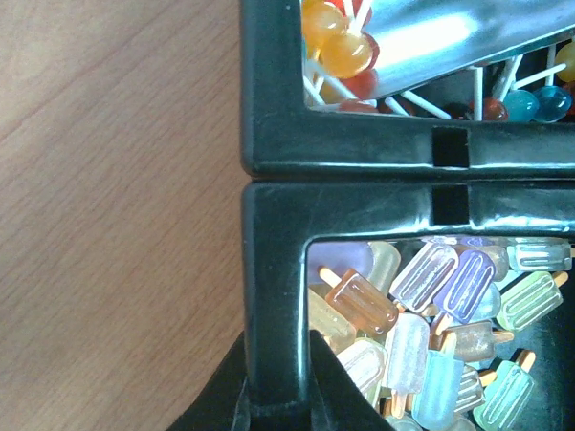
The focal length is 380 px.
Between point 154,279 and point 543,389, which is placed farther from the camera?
point 543,389

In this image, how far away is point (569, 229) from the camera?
0.226ft

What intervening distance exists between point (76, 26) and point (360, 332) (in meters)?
0.143

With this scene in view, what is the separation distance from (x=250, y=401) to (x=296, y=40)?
61 mm

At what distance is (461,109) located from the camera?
0.144m

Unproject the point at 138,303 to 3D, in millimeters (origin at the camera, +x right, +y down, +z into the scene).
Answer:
(-51, 30, 125)

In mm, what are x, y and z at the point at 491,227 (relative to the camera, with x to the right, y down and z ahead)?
(36, 2, 66)

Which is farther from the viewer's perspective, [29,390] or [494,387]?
[494,387]

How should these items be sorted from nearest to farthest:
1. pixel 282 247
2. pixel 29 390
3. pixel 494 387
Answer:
pixel 282 247 → pixel 29 390 → pixel 494 387

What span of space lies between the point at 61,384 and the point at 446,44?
6.90 inches

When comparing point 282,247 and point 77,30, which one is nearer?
point 282,247

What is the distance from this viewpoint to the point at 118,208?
0.126 meters

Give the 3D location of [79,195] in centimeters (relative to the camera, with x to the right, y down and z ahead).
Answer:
(-7.0, -0.7, 12.3)

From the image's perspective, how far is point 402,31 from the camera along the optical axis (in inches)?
5.20

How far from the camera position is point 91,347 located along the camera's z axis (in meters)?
0.121

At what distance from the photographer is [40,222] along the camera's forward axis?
0.120 metres

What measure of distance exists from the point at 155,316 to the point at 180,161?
0.054m

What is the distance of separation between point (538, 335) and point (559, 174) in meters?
0.111

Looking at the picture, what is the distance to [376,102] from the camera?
0.444ft

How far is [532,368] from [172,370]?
0.138 meters

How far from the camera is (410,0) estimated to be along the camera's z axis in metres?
0.134

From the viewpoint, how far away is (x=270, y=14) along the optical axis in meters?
0.063

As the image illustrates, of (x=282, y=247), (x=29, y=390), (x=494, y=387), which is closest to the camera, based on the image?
(x=282, y=247)
